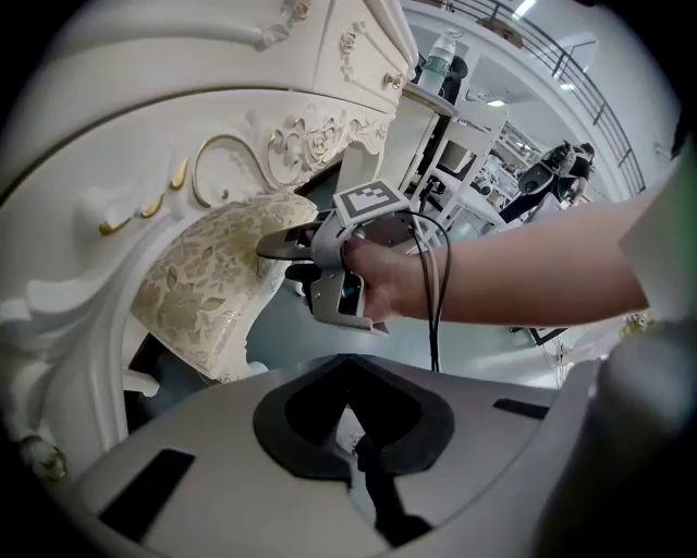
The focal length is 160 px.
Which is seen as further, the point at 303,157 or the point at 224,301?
the point at 224,301

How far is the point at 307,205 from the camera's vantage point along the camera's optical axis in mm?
315

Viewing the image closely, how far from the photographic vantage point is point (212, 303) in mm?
159

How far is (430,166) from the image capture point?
78.6cm

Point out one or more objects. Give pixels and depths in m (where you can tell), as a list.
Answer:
- bottle [436, 67]
- stool [208, 284]: 0.165 m

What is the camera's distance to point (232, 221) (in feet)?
0.750

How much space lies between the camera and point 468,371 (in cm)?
64.6

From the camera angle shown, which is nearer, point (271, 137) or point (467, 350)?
point (271, 137)

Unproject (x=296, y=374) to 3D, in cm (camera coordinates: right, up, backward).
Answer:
(-2.4, -4.7, -7.0)

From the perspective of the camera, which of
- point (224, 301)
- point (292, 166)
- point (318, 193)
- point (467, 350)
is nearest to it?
point (292, 166)

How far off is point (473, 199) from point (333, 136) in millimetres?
850

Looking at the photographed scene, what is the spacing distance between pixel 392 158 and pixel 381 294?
0.768 meters

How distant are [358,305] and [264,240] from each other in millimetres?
147

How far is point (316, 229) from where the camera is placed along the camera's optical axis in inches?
6.84

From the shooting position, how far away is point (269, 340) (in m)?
0.521

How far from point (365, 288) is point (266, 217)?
214mm

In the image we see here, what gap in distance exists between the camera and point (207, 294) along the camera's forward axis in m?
0.160

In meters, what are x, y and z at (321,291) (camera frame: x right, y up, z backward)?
(-0.024, -0.014, -0.151)
